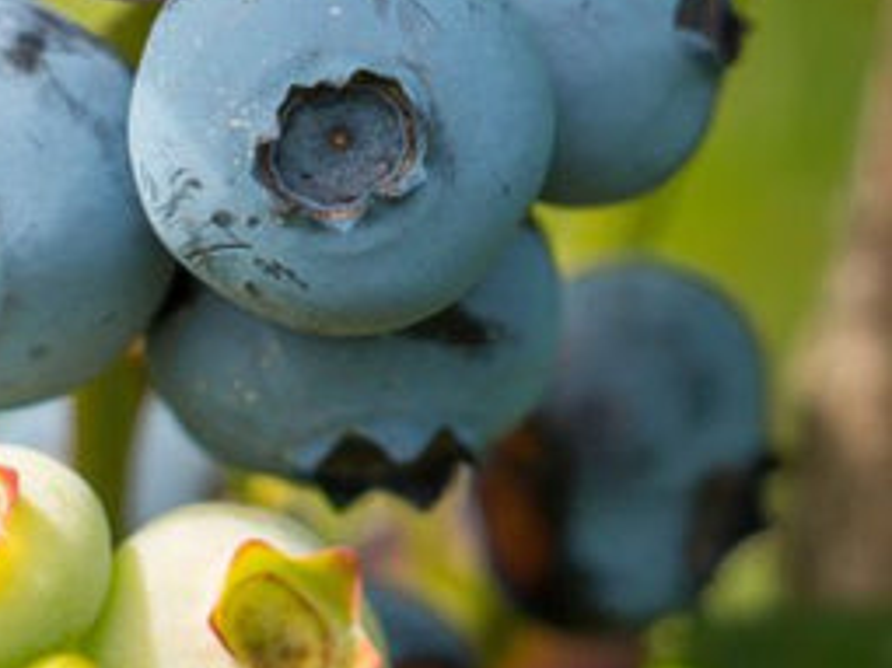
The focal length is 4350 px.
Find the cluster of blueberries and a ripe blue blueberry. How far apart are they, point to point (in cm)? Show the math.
Cluster of blueberries: at (85, 162), depth ≈ 16.5 cm
Ripe blue blueberry: at (337, 124), depth ≈ 16.0 cm
Gap in the image plane ≈ 0.9 cm
Depth gap = 16.5 - 16.0 = 0.5 cm
Total distance = √(gap in the image plane² + depth gap²) = √(0.9² + 0.5²) = 1.0 cm
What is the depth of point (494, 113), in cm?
16.1
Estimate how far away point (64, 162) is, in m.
0.165
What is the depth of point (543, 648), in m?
0.219
